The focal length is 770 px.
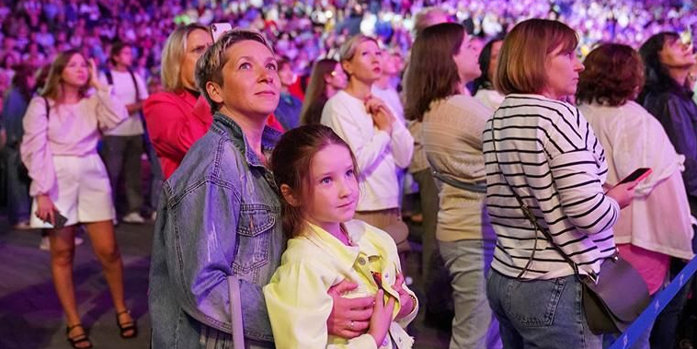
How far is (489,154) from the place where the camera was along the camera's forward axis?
7.98ft

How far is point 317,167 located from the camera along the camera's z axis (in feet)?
5.73

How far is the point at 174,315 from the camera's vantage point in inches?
69.3

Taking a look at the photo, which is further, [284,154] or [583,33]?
[583,33]

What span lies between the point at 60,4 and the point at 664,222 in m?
13.1

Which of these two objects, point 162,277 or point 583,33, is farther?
point 583,33

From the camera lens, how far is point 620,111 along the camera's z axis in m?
3.00

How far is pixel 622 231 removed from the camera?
302 centimetres

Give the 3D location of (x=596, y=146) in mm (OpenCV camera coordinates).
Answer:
(709, -79, 2207)

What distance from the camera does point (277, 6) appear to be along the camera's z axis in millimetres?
18345

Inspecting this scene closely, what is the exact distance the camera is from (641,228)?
9.88ft

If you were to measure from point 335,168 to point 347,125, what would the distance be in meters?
1.78

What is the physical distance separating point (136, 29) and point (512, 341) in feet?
44.6

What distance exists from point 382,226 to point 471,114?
0.76m

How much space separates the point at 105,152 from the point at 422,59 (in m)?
4.92

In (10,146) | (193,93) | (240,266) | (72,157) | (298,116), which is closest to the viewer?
(240,266)

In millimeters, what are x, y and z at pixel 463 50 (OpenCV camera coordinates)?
(496, -534, 3317)

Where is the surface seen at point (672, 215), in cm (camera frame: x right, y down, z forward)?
(127, 16, 303)

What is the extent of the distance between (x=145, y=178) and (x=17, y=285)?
454 centimetres

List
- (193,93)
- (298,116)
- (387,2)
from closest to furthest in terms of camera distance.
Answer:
1. (193,93)
2. (298,116)
3. (387,2)

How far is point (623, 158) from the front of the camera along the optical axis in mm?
2968

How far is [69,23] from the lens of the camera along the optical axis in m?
13.9

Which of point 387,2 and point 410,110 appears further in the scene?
point 387,2
